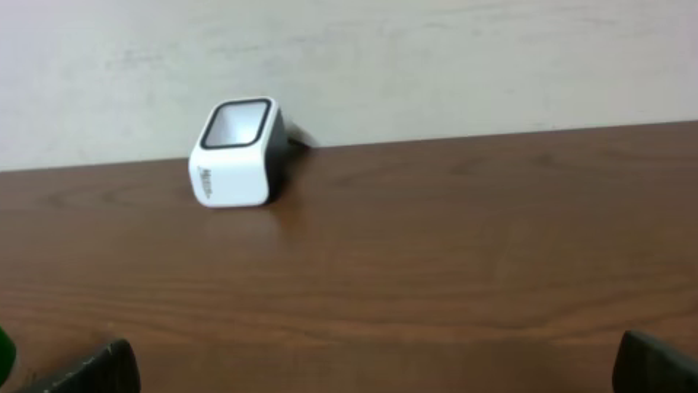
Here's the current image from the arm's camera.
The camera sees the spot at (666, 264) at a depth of 34 centimetres.
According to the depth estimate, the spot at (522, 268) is 37 centimetres from the camera.
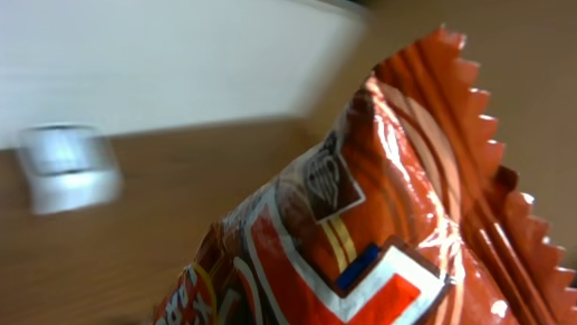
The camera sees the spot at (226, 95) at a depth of 93 centimetres.
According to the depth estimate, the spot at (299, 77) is 114 centimetres from the camera.
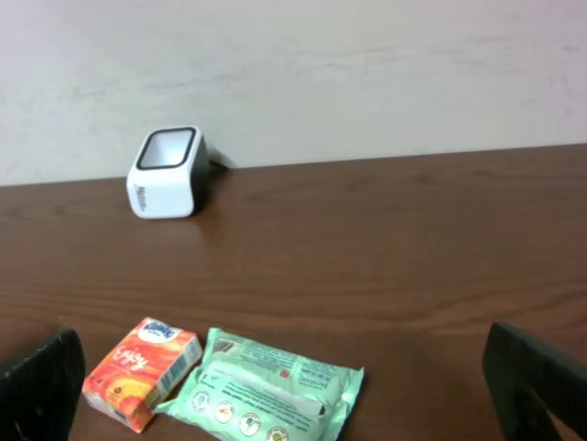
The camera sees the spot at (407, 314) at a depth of 33 centimetres.
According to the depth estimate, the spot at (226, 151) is 63 centimetres from the camera.
